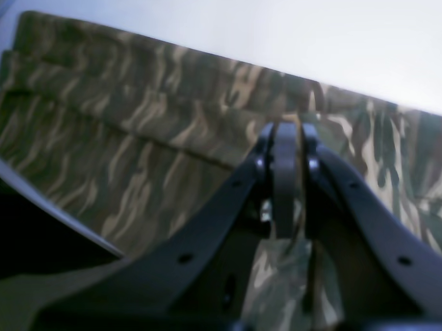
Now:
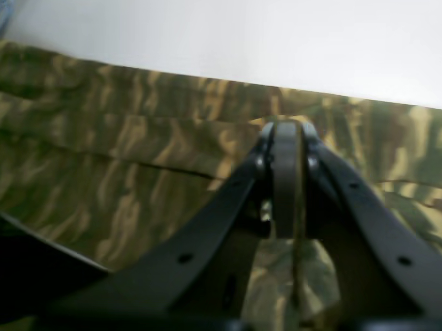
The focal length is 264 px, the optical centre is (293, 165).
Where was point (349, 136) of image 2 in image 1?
[392, 147]
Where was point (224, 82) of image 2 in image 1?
[257, 69]
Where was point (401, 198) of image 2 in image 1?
[438, 220]
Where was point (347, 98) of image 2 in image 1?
[396, 105]
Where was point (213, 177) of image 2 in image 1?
[232, 168]
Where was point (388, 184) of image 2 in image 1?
[425, 201]
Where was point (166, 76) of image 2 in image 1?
[193, 53]
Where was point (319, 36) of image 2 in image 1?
[366, 32]
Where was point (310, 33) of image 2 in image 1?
[357, 27]
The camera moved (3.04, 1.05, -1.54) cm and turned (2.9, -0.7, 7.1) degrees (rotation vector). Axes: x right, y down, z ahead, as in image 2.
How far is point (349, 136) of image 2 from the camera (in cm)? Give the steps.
Match in image 1: (392, 147)
Lens distortion: small
With the camera's turn undone = (392, 147) rotated by (-2.9, 0.7, -7.1) degrees = (393, 148)
Disparity in x = 393 - 349 = 44 px
Pixels from centre = 393 - 293 = 100 px
Depth = (focal length · move right - pixels from centre · move ahead) / disparity = (264 · 3.04 - 100 · (-1.54)) / 44 = (802.56 - (-154)) / 44 = 956.56 / 44 = 21.7 cm
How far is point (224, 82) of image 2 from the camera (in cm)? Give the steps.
Match in image 1: (257, 69)
Lens distortion: small
With the camera's turn undone = (257, 69) rotated by (-2.9, 0.7, -7.1) degrees = (250, 89)
Disparity in x = 250 - 224 = 26 px
Pixels from centre = 250 - 293 = -43 px
Depth = (focal length · move right - pixels from centre · move ahead) / disparity = (264 · 3.04 - (-43) · (-1.54)) / 26 = (802.56 - 66.22) / 26 = 736.34 / 26 = 28.3 cm
